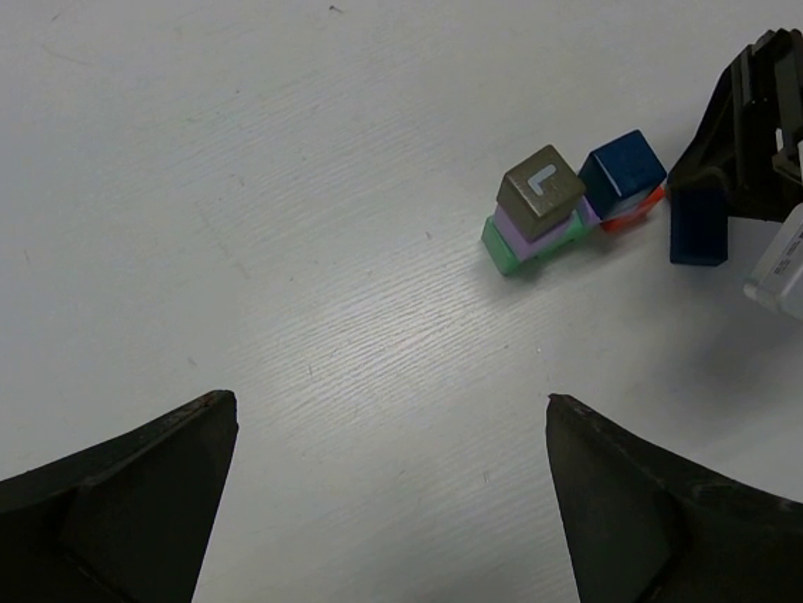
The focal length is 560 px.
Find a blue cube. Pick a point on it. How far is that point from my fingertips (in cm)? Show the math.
Where the fingertips would meet: at (387, 405), depth ≈ 14.9 cm
Blue cube: at (622, 170), depth ≈ 27.7 cm
Forward = object depth − fingertip depth = 27.7 − 14.9 = 12.8 cm
Right of the fingertips ≈ 11.3 cm
Down from the fingertips ≈ -10.3 cm
Distance = √(forward² + right² + down²) = √(12.8² + 11.3² + (-10.3)²) = 19.9 cm
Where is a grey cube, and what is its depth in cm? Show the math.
Location: (539, 195)
Opposite edges: (509, 216), (571, 170)
Apparent size = √((571 − 509)² + (216 − 170)²) = 77 px
Real size ≈ 3.6 cm
Distance from the camera = focal length × real size / apparent size = 560 × 3.6 / 77 = 26.2 cm
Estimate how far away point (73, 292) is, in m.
0.353
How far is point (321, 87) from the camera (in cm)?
37.2
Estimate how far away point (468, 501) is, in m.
0.324
